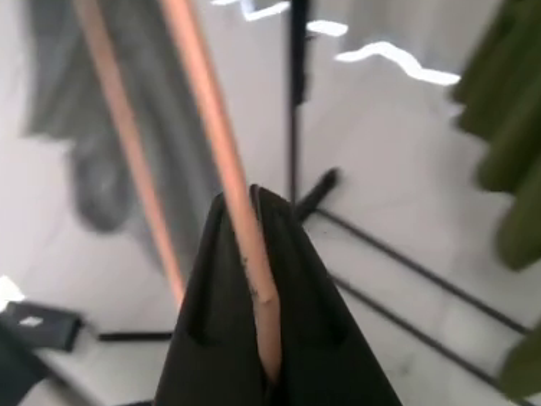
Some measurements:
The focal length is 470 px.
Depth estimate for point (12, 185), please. ~129.6 centimetres.
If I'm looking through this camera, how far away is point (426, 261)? ~119.6 centimetres.
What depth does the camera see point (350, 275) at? ~117.2 centimetres.
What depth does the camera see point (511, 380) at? ~74.6 centimetres.
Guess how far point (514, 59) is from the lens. ~67.7 centimetres.
